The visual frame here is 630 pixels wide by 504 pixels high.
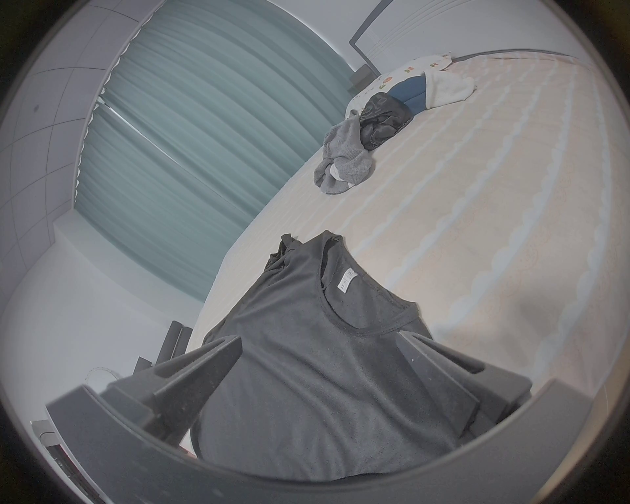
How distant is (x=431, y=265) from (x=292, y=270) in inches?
9.67

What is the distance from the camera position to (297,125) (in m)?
1.236

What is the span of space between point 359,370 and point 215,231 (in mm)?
1930

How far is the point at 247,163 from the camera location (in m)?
1.360

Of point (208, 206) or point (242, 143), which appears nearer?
point (242, 143)

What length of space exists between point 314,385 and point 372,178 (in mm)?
367

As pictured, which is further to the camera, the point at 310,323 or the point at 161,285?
the point at 161,285

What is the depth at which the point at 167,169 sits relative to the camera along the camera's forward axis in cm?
121.4

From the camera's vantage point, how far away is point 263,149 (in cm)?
131.3

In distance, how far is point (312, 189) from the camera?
1.903 feet

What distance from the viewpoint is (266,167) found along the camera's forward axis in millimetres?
1405

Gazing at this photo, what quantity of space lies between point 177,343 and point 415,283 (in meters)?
2.595

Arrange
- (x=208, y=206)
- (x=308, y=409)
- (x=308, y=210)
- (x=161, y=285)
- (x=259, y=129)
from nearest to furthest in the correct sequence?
(x=308, y=409)
(x=308, y=210)
(x=259, y=129)
(x=208, y=206)
(x=161, y=285)

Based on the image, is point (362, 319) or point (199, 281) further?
point (199, 281)

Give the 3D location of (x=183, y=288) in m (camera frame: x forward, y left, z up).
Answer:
(2.058, 1.904, -0.525)

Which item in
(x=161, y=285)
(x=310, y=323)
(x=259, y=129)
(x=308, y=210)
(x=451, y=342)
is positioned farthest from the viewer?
(x=161, y=285)

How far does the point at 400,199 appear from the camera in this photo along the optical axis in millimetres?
234

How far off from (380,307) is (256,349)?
0.241m

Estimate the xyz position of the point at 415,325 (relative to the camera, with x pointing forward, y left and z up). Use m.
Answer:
(0.129, -0.089, -0.064)

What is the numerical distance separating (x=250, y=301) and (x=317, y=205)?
0.307 m

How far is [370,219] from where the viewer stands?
26.0 cm

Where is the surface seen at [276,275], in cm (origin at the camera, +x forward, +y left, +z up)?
(38.0, 8.8, -5.1)

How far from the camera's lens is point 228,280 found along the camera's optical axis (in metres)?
0.771
